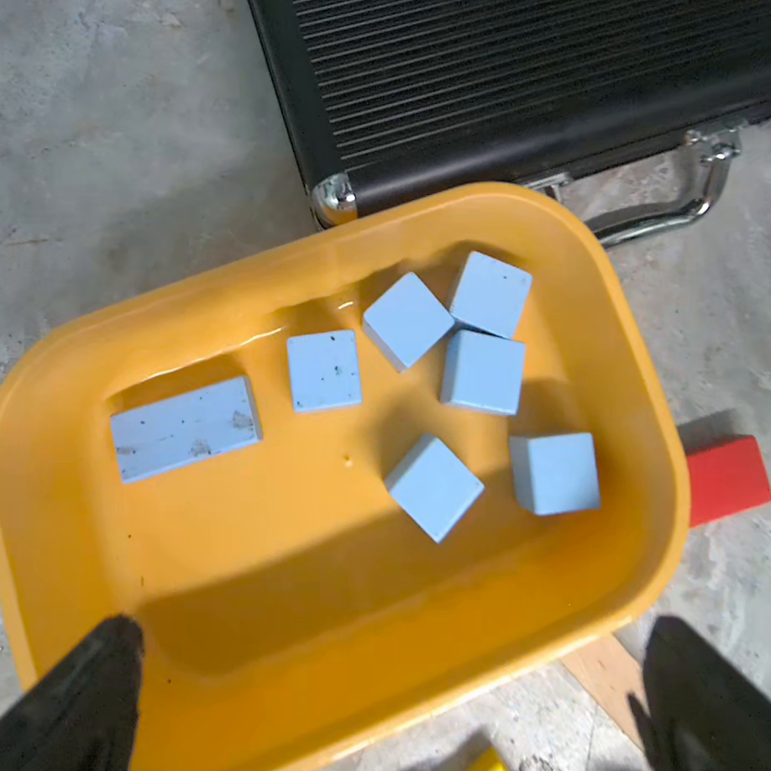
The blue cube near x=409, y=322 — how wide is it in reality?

33 mm wide.

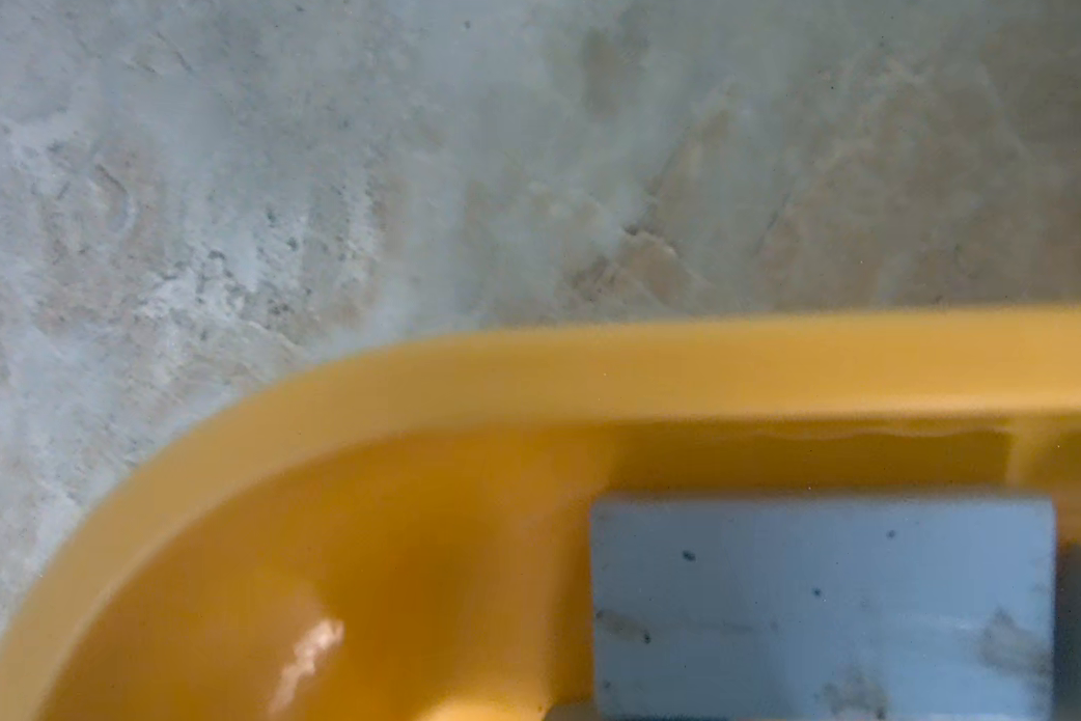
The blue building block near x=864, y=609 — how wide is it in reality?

28 mm wide.

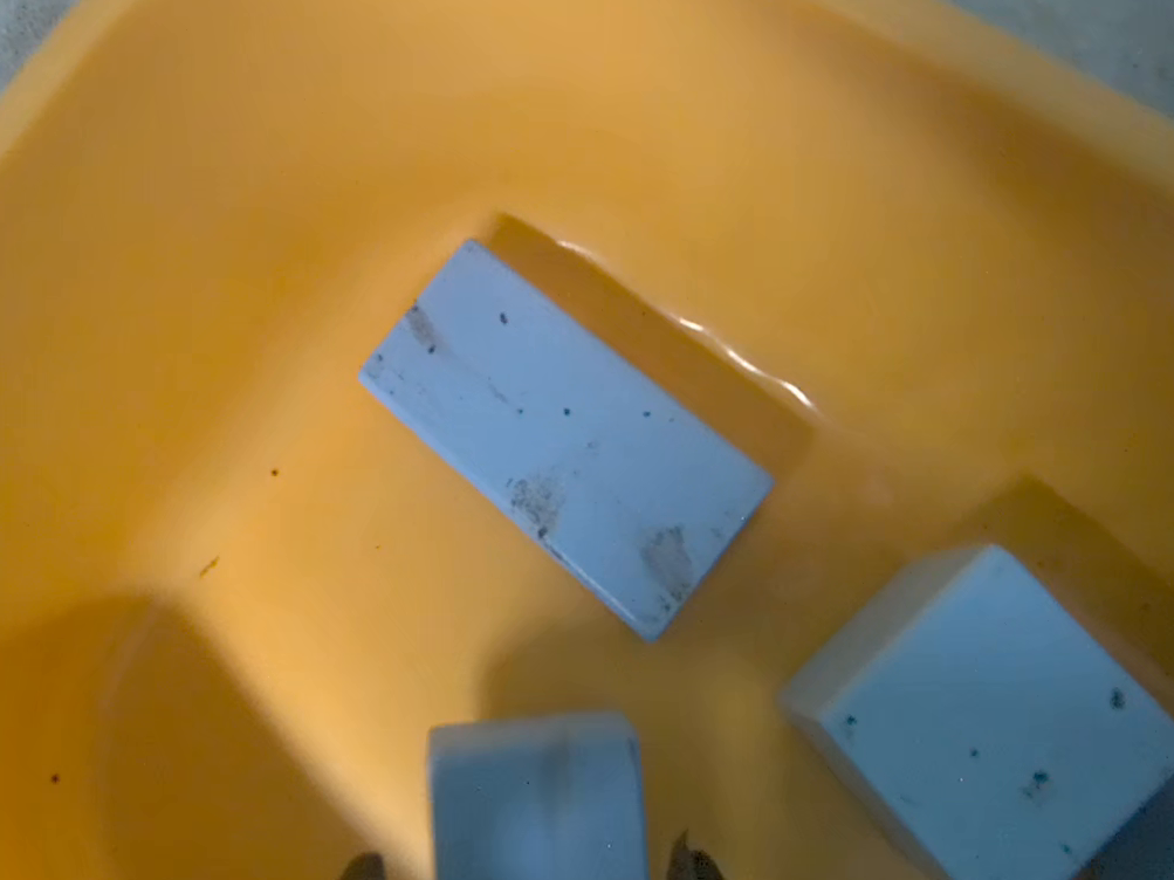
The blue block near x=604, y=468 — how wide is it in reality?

27 mm wide.

